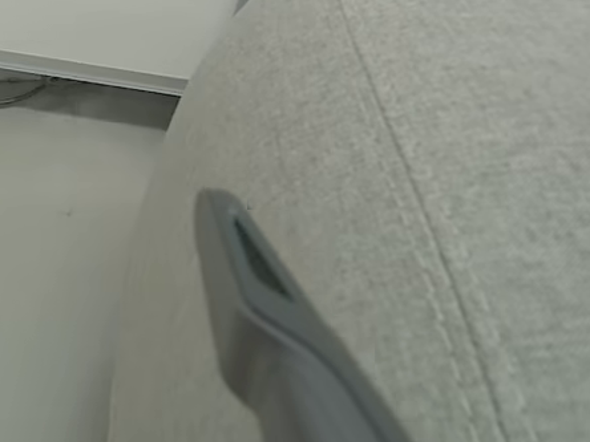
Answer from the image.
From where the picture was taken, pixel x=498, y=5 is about 23.1cm away.
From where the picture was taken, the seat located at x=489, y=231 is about 15.8cm away.
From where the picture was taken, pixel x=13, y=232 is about 52.4cm away.
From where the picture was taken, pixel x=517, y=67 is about 20.2cm away.
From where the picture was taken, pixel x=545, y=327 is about 14.0cm away.
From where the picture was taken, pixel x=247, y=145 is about 22.4cm away.
